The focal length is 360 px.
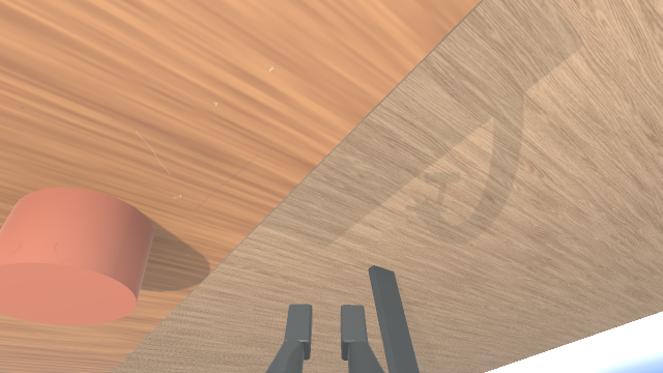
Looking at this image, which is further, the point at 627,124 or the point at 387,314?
the point at 387,314

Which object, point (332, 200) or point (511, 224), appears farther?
point (511, 224)

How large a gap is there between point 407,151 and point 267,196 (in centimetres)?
124.0

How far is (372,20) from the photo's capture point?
110mm

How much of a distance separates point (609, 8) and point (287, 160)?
1.28m

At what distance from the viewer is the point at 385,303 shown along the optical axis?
6.087 ft

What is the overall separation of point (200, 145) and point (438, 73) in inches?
43.33

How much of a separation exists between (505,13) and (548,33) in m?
0.17

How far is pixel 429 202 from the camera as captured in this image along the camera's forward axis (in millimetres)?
1611

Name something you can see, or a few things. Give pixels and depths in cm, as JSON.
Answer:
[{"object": "cylinder", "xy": [73, 257], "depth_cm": 13.1}]

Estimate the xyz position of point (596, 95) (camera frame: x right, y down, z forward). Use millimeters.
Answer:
(922, -316, 1256)

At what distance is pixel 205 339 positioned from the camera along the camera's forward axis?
8.224 ft

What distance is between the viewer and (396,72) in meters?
0.12

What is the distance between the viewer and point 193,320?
225.6cm

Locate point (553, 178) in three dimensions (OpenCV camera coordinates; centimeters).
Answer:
(97.6, -3.4, 158.4)

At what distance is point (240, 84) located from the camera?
0.398 feet

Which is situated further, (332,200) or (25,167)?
(332,200)

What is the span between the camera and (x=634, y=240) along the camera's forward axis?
6.967 feet
